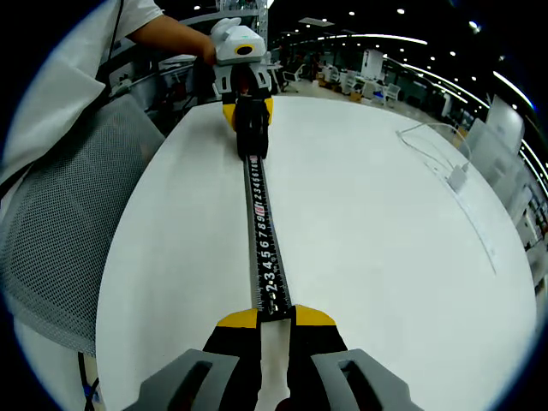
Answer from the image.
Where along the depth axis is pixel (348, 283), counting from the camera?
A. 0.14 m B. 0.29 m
A.
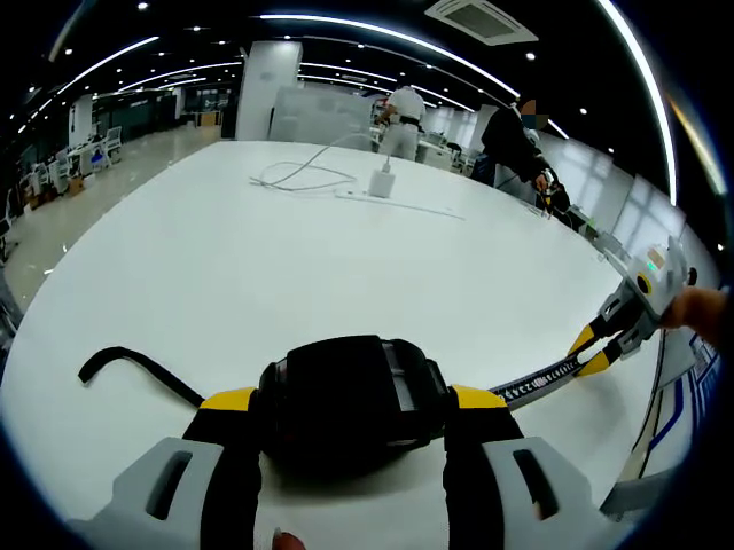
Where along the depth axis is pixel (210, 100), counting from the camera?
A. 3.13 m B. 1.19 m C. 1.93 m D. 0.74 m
A.
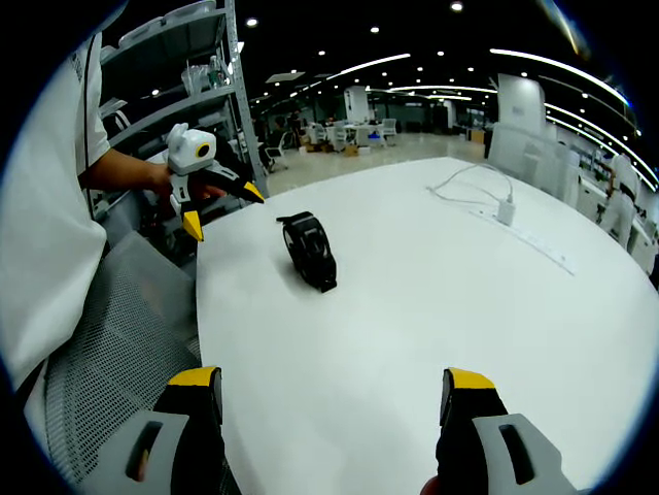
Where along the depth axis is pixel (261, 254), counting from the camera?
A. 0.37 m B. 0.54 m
A.
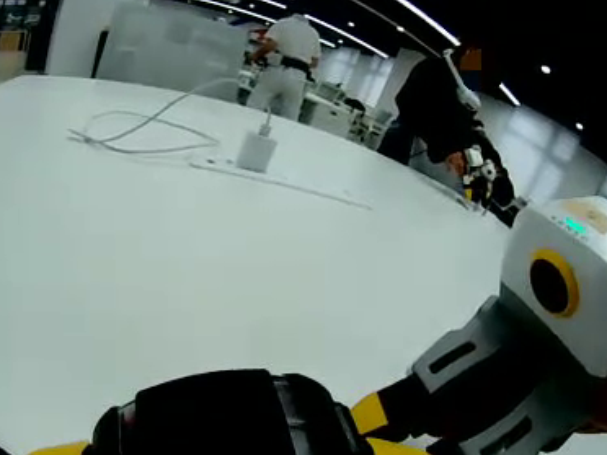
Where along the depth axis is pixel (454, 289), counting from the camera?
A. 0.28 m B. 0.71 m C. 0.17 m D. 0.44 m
D.
